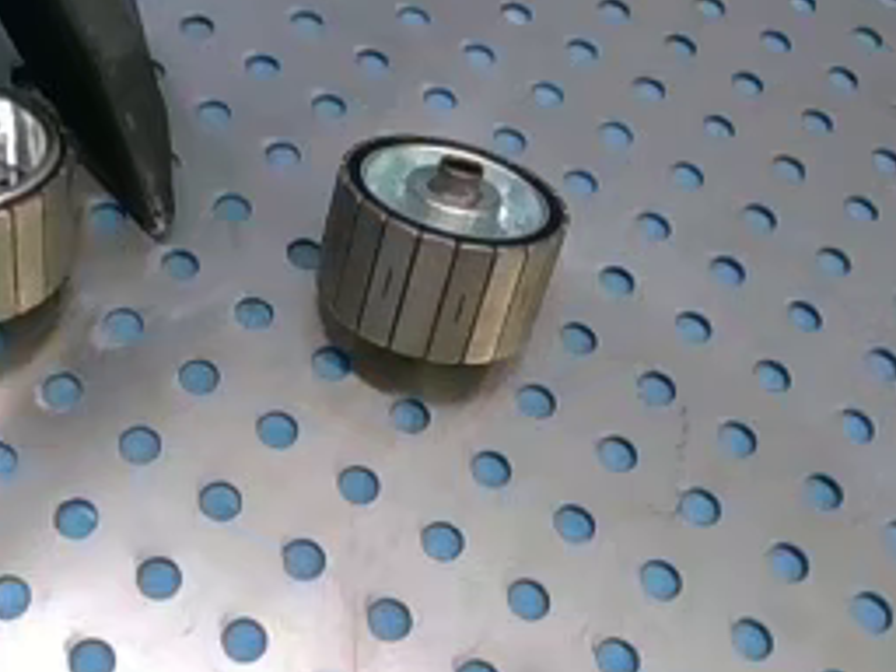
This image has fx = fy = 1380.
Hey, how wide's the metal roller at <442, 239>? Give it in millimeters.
35mm
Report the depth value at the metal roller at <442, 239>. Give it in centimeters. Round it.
21cm
